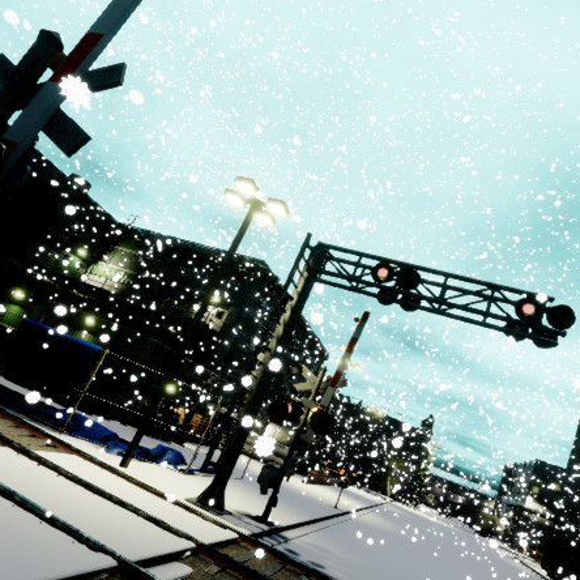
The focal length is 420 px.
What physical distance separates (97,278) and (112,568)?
37329 mm

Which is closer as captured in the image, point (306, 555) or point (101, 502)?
point (101, 502)

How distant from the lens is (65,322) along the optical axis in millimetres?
27897

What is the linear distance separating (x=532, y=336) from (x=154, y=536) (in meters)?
10.7

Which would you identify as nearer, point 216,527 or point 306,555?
point 216,527

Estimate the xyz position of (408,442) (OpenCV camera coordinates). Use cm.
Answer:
(1997, 2584, 6631)

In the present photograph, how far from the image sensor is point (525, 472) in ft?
229

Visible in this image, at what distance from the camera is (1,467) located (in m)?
8.58

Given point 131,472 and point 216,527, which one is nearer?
point 216,527

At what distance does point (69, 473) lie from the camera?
30.8 feet

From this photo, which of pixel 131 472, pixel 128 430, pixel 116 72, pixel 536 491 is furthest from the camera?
pixel 536 491

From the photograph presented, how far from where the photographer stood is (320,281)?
1424 cm

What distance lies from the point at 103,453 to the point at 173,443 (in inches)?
430

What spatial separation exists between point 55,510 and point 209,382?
25.2m

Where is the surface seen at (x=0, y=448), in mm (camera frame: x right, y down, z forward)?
(-6497, 3677, 9822)

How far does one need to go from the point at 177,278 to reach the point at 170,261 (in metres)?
1.73

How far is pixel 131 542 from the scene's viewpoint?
7.03m

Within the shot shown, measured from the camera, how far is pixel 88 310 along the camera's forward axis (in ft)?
118

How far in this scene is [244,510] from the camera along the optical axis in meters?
13.1

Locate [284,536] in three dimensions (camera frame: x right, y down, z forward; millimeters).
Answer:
(-161, 7743, 12398)

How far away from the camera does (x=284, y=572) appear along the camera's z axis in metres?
8.89

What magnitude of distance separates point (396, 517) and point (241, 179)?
33738mm

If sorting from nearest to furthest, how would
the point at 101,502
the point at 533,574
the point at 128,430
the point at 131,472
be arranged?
the point at 101,502, the point at 131,472, the point at 128,430, the point at 533,574
